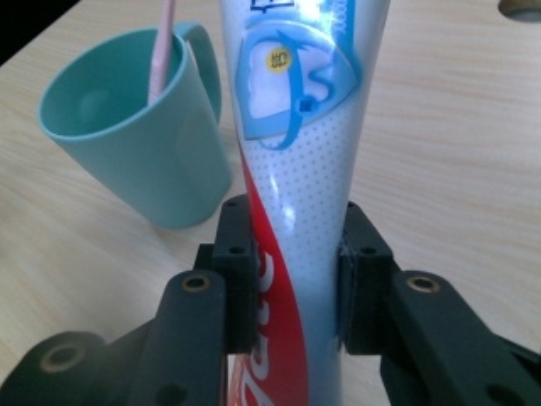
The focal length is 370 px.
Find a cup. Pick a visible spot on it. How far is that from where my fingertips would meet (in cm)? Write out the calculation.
Where the fingertips would meet: at (283, 223), depth ~ 11.2 cm
Cup: at (146, 148), depth ~ 18.0 cm
Ahead = object depth - fingertip depth = 18.0 - 11.2 = 6.8 cm
Right of the fingertips ~ -6.2 cm
Down from the fingertips ~ -3.3 cm
Total distance = sqrt(ahead**2 + right**2 + down**2) = sqrt(6.8**2 + (-6.2)**2 + (-3.3)**2) = 9.8 cm
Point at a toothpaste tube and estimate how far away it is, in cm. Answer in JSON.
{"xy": [301, 43], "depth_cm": 6.7}
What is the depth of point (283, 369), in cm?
8.4
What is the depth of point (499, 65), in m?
0.26
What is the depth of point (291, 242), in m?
0.08
